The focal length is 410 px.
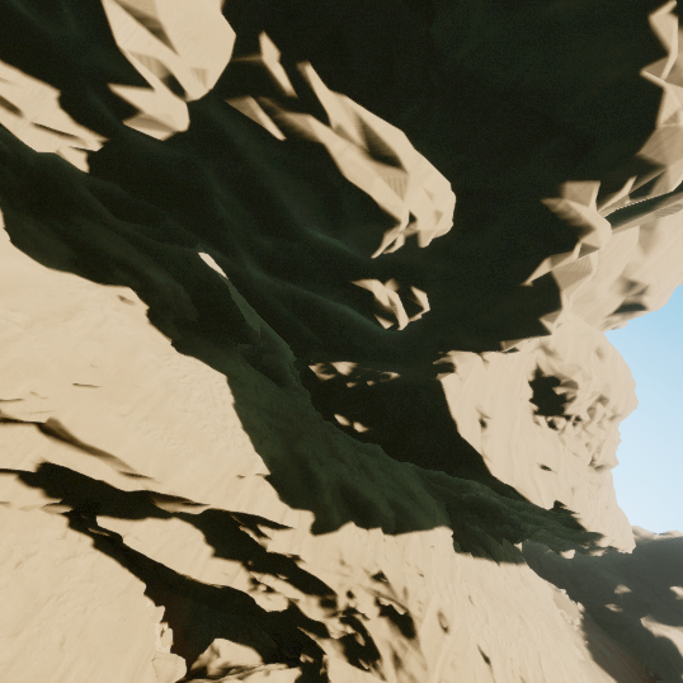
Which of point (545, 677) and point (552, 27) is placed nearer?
point (552, 27)

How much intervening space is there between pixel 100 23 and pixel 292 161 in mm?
4867

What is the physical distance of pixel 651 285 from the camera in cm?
2722

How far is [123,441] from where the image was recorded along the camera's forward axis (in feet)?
36.6

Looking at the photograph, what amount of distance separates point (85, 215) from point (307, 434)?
40.7 ft

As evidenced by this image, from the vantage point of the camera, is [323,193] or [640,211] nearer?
[323,193]

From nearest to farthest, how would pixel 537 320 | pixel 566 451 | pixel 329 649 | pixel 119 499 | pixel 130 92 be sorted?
pixel 130 92 → pixel 119 499 → pixel 329 649 → pixel 537 320 → pixel 566 451

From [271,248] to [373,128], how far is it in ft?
21.1

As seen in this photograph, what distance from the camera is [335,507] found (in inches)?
621

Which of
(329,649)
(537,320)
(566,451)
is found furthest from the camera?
(566,451)

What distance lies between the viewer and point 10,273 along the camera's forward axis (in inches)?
422

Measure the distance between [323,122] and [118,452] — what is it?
34.2ft

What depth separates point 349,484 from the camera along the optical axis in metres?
17.6

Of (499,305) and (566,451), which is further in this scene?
(566,451)

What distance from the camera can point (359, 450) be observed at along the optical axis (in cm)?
2300

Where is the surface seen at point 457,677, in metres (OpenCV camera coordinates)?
(4.44, 12.77, 14.58)

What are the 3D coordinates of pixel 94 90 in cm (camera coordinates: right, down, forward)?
(-596, -606, 1058)

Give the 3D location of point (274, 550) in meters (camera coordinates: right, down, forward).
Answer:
(-2.14, 6.86, 13.12)

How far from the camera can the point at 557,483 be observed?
1618 centimetres

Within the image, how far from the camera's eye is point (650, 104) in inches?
464

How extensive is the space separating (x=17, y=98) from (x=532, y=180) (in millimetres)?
14174

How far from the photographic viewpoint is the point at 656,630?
1842 inches

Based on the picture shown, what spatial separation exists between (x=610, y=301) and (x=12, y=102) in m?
31.7
